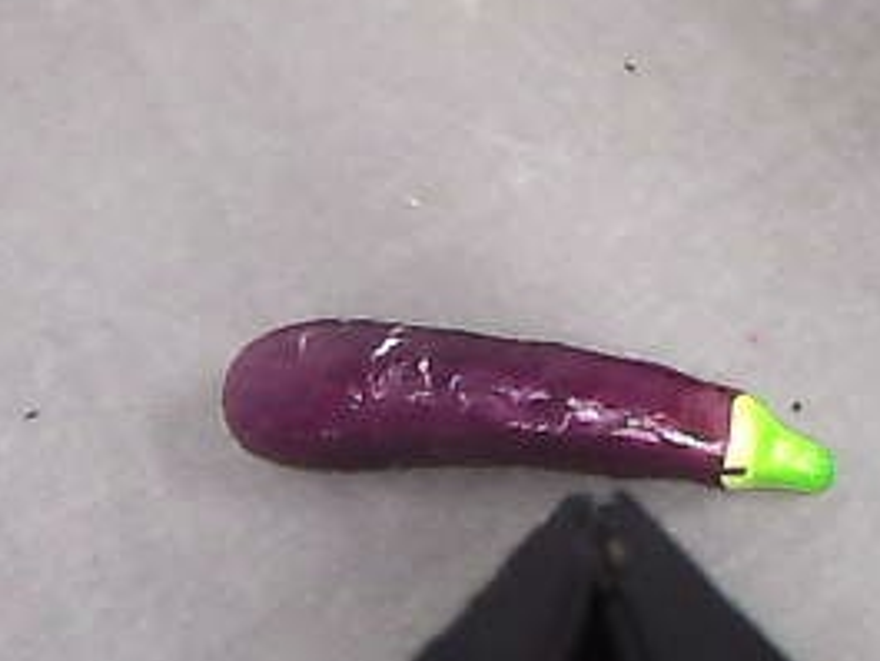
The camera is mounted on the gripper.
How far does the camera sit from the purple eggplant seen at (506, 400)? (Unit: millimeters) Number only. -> 399
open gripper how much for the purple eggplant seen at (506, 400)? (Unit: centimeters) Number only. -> 3.3
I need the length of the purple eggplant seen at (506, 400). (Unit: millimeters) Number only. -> 153
